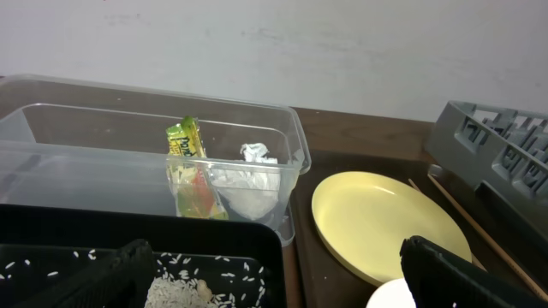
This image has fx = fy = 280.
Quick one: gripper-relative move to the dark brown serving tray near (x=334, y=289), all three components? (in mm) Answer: right by 56, then down by 159, then forward by 109
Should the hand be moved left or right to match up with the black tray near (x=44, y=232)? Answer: left
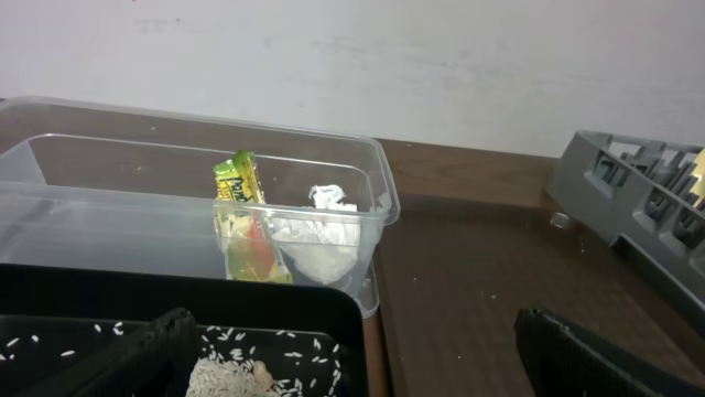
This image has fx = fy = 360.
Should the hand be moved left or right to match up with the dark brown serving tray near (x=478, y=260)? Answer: right
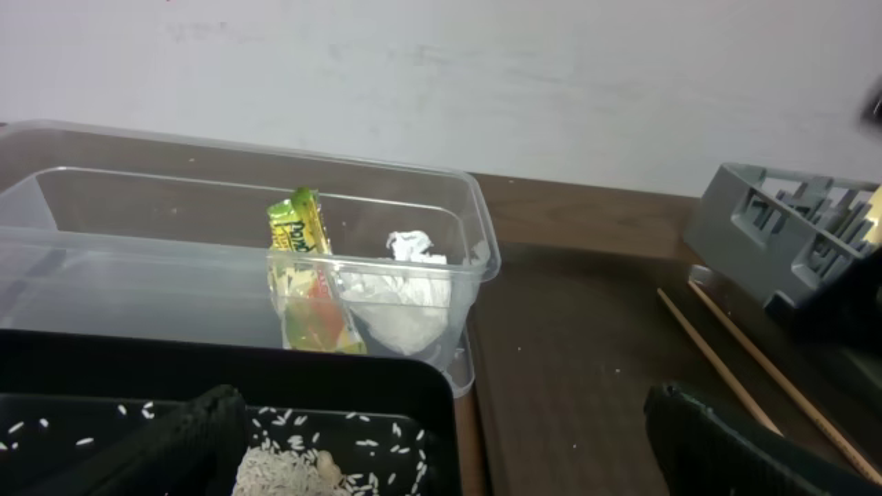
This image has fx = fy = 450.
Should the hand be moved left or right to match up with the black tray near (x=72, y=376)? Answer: left
